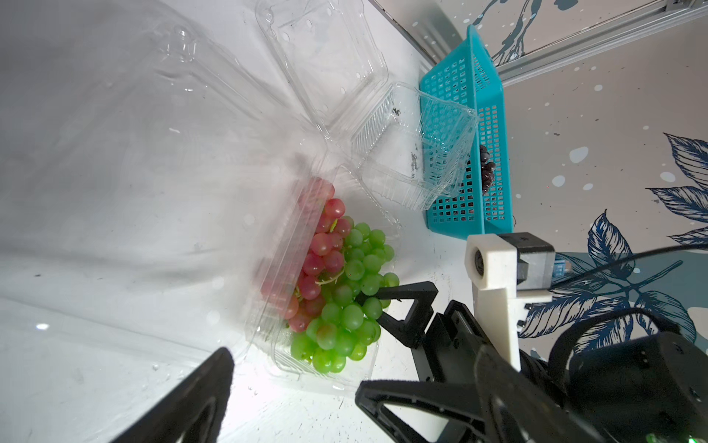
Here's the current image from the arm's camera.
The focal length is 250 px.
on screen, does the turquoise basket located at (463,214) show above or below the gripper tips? Above
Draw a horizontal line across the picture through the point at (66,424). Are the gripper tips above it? Yes
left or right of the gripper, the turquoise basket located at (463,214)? Right
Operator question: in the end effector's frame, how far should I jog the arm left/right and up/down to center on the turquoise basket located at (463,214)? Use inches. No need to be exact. 7 inches right / 4 inches down
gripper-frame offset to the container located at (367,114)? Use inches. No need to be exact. 1 inch right / 2 inches up / 12 inches forward
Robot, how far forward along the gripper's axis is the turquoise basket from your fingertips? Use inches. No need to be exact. About 12 inches
